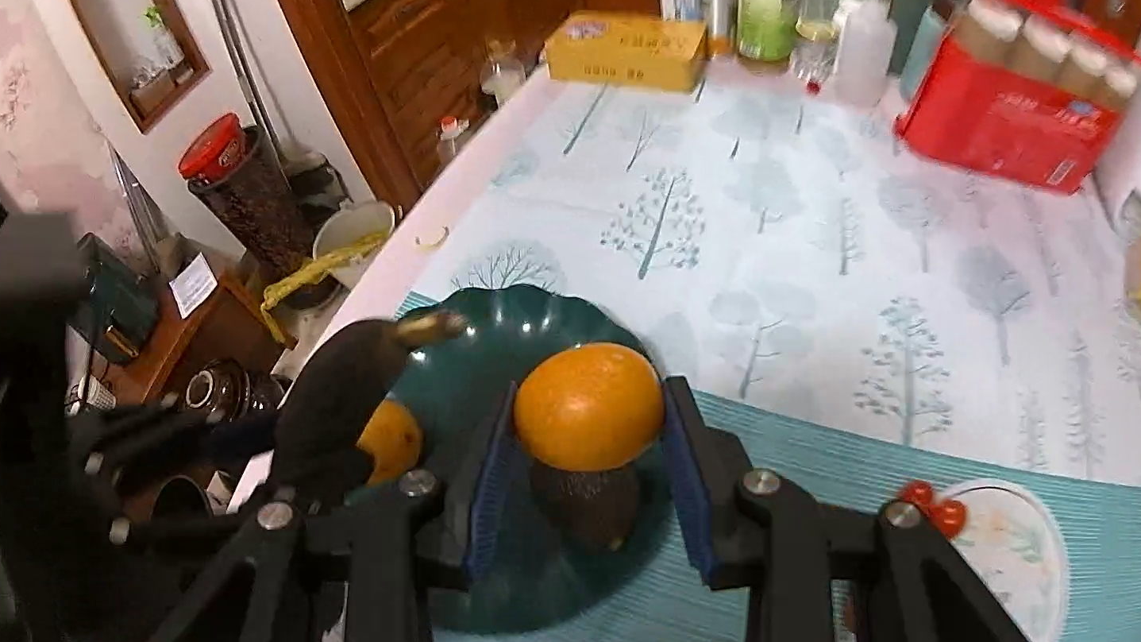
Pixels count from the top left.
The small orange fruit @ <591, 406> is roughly 1.4 inches across.
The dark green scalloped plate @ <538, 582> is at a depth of 9.3 inches.
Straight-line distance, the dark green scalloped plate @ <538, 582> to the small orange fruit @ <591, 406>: 8.0 inches.
